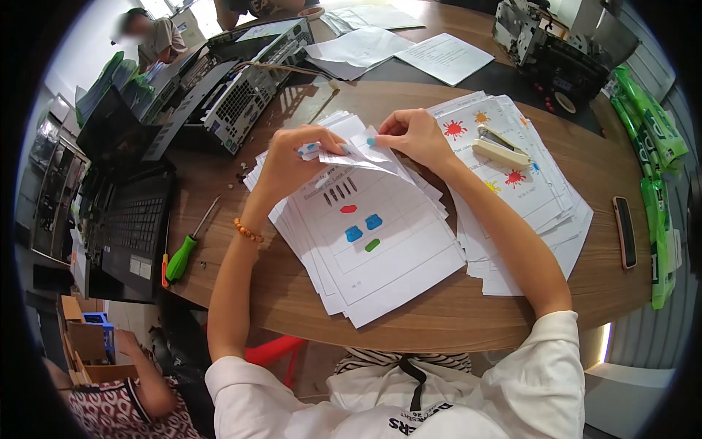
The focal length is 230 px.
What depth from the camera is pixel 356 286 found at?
0.250m

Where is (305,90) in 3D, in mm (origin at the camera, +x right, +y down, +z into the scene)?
(-104, -249, 368)

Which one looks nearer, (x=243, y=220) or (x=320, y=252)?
(x=243, y=220)

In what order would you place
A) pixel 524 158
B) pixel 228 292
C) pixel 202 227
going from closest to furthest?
pixel 228 292 → pixel 524 158 → pixel 202 227

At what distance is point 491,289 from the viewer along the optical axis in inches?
9.55

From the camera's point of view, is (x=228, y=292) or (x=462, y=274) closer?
(x=228, y=292)

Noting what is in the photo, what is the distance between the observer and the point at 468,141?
28.9 centimetres

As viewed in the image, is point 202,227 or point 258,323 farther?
point 202,227

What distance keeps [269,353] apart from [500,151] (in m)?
0.817

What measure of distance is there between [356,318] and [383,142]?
0.717 ft

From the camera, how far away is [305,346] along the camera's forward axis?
0.915 metres

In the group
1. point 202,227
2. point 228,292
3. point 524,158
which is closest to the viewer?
point 228,292

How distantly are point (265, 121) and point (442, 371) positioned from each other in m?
0.596

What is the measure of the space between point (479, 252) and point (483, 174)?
4.13 inches

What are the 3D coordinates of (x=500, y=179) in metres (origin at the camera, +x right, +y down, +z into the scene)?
(0.192, -0.059, 0.265)

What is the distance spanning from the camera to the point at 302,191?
28.9 cm

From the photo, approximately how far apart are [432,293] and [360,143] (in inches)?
8.61

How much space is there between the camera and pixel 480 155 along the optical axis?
280 mm

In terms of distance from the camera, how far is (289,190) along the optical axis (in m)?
0.240

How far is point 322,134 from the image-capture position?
8.64 inches

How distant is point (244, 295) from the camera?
0.781 ft

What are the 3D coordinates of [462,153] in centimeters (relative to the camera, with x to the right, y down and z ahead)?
(14.3, -9.7, 28.5)

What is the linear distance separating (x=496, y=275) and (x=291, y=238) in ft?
0.877
